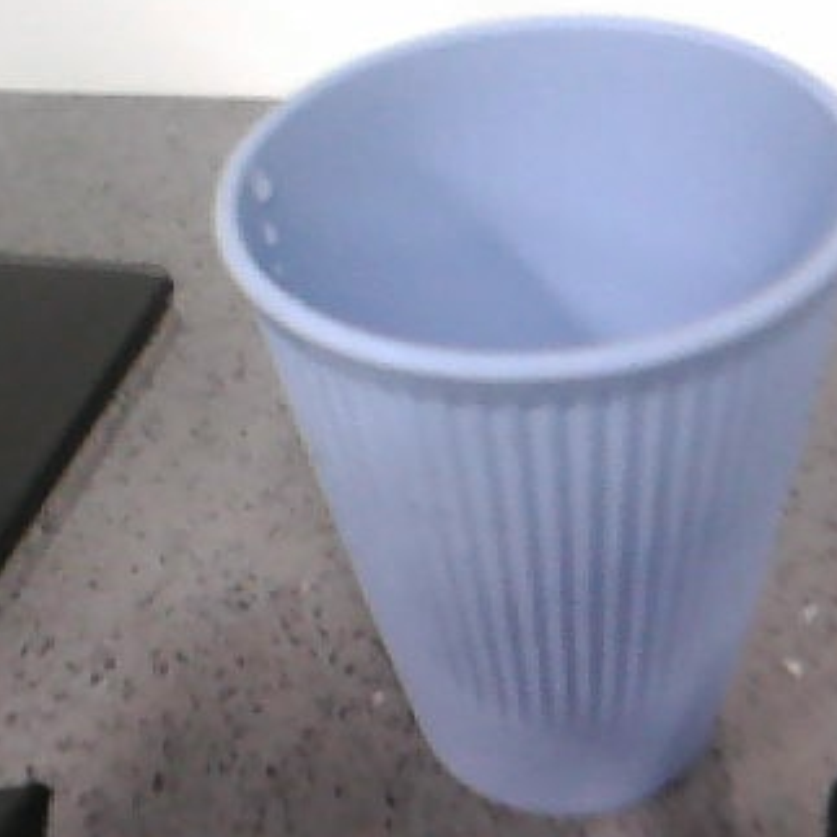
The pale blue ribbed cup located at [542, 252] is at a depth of 20.1 centimeters.
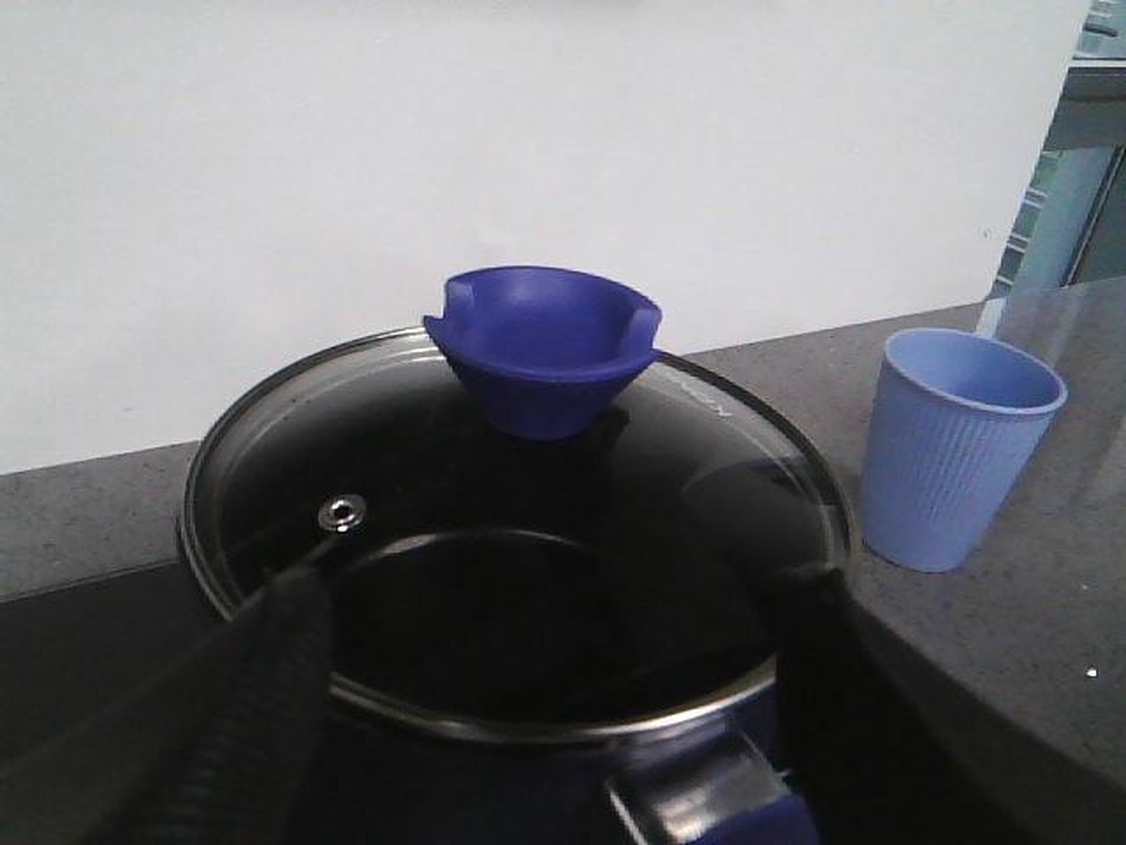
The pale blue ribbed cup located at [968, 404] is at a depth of 38.2 centimeters.
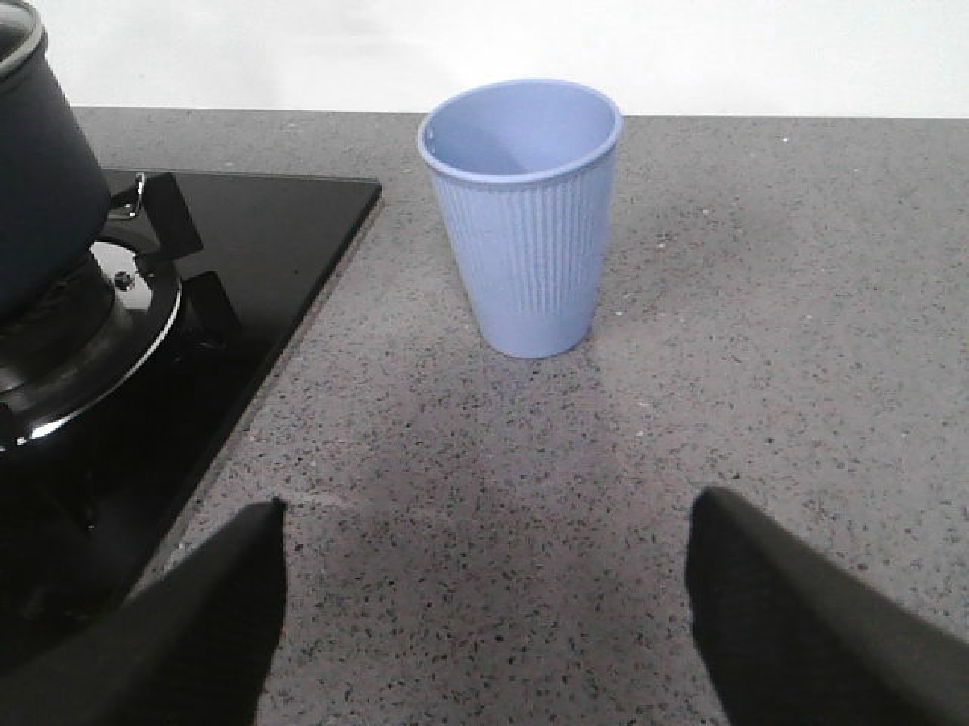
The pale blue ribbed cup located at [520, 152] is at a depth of 33.9 centimeters.
